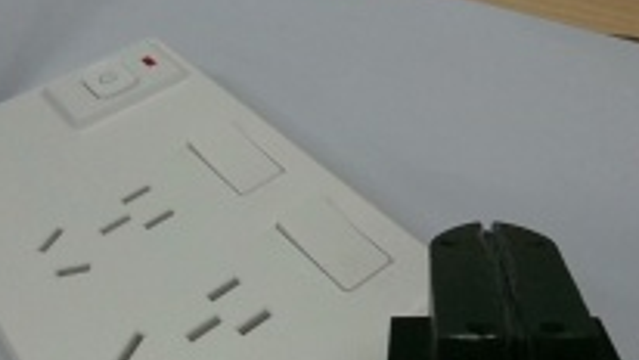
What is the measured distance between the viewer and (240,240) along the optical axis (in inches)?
6.60

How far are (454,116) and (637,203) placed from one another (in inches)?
2.73

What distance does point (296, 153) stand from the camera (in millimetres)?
189

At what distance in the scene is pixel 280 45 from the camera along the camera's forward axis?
0.911 feet

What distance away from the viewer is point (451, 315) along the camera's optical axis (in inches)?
3.20

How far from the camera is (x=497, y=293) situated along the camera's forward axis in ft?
0.281

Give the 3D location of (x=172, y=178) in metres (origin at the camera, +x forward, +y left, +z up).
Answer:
(0.189, 0.038, 0.000)

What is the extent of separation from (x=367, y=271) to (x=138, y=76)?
112mm

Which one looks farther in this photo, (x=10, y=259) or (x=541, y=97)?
(x=541, y=97)

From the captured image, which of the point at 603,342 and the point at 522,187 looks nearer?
the point at 603,342

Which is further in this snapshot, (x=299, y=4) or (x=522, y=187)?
(x=299, y=4)

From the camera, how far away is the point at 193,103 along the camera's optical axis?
8.37 inches

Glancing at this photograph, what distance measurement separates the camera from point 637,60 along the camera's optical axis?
240 millimetres

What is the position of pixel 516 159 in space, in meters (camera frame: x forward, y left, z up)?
(0.210, -0.063, 0.007)

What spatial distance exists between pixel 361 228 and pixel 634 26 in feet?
0.662

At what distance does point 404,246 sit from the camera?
158 mm

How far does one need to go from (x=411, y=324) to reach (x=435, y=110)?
0.152 metres
